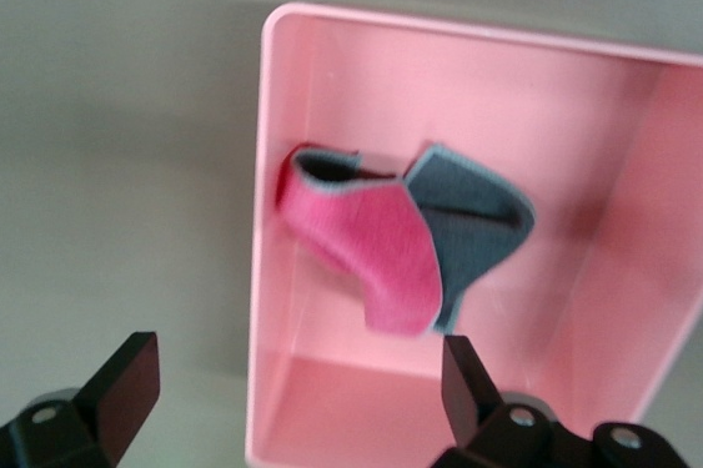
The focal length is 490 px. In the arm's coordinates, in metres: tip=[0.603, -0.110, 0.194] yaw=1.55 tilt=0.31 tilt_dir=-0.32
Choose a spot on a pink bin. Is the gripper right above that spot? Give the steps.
Pink bin: at (613, 134)
Spot straight below the gripper: (331, 212)
Offset right in the image ≈ 0.179 m
Offset up in the image ≈ 0.015 m
Image right, in the arm's axes = (cos(yaw), sin(yaw)) = (cos(1.55), sin(1.55)) = (0.021, 1.000)
Image up, in the arm's axes = (-sin(yaw), cos(yaw)) = (-1.000, 0.021)
Move = offset right * image right + offset up * image up = 0.179 * (0.021, 1.000) + 0.015 * (-1.000, 0.021) = (-0.011, 0.179) m
Target = tip + move = (0.603, -0.110) + (-0.011, 0.179) = (0.592, 0.069) m
Distance to move = sqrt((-0.011)^2 + 0.179^2) = 0.179 m
Lined up (within 0.02 m)? 0.179 >= 0.02, so no
